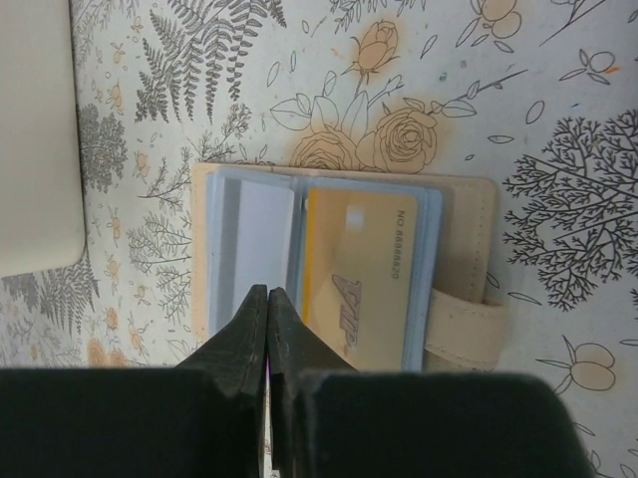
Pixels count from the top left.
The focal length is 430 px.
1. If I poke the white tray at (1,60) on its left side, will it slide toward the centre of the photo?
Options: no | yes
yes
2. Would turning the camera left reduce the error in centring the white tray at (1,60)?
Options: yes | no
yes
